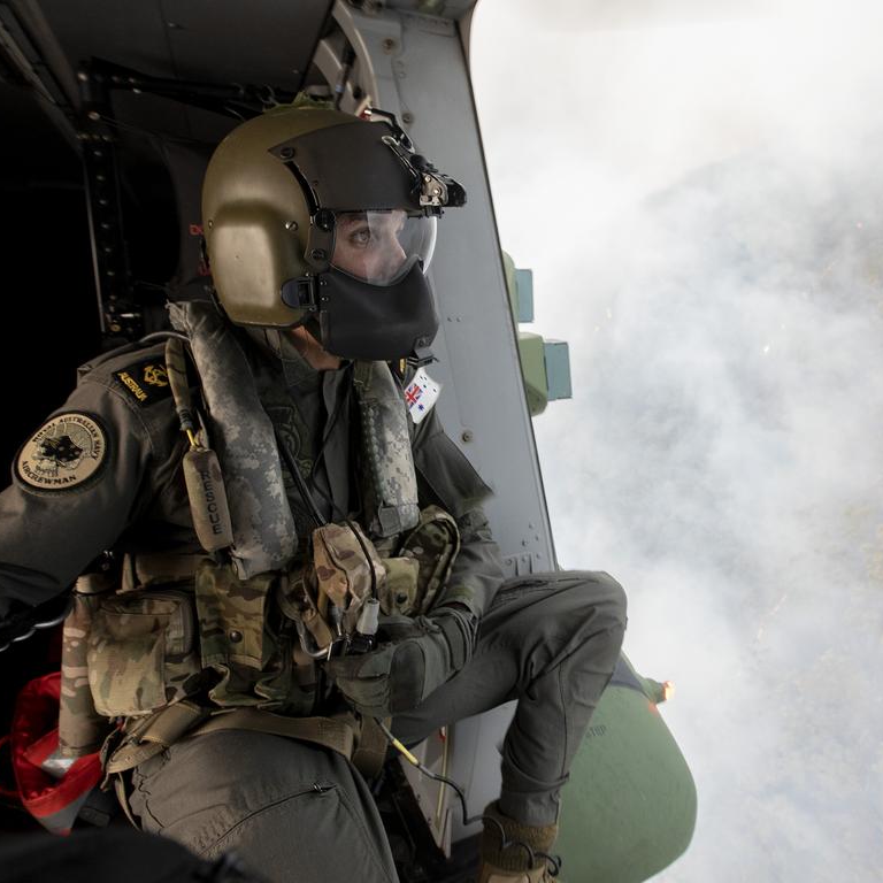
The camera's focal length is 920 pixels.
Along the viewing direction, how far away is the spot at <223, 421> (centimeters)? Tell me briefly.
From the viewpoint of this photo, the spot at <223, 421> is 94.1 centimeters away.
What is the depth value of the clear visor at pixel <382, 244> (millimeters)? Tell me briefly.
The clear visor at pixel <382, 244> appears at a camera distance of 999 millimeters.
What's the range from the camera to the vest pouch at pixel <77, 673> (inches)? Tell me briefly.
From the lens, the vest pouch at pixel <77, 673> is about 37.4 inches away.
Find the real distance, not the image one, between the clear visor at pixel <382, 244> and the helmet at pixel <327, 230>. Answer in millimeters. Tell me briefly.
The clear visor at pixel <382, 244> and the helmet at pixel <327, 230> are 65 millimeters apart.
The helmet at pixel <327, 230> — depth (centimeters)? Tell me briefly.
Relative to the camera, the helmet at pixel <327, 230> sits at a depth of 96.0 centimeters.
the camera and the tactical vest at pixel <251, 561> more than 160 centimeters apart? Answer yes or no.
No.
